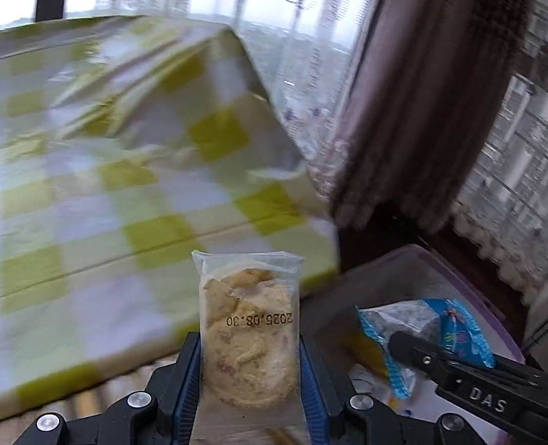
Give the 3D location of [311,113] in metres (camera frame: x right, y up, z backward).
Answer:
(0.141, 0.404, -1.107)

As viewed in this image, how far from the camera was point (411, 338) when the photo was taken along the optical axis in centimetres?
17.3

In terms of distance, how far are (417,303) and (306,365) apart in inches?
5.89

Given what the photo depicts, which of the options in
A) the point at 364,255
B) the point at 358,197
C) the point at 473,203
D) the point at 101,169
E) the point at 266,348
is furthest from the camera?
the point at 473,203

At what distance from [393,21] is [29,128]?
40.66 inches

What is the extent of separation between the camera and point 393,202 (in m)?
1.61

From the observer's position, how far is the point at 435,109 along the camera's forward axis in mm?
1233

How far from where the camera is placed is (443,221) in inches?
57.59

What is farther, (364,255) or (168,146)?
(364,255)

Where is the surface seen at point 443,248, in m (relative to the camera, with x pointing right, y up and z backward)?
(0.994, -0.123, -1.642)

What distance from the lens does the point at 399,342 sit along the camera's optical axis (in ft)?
0.58

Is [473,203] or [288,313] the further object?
[473,203]

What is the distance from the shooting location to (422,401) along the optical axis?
33.8 cm

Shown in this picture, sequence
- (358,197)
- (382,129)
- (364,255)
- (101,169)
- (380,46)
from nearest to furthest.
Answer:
1. (101,169)
2. (380,46)
3. (382,129)
4. (358,197)
5. (364,255)

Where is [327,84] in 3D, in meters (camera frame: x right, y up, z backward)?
(0.201, 0.505, -1.060)

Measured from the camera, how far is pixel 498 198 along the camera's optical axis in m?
1.36

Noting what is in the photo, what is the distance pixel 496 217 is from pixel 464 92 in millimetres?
678

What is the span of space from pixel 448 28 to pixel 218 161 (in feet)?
3.68

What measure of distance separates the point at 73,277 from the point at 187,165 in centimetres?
17.9

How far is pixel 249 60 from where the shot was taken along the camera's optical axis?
36.1 cm

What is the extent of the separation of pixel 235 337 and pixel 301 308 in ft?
0.63

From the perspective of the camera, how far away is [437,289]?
0.41 meters

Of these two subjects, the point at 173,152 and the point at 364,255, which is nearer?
the point at 173,152
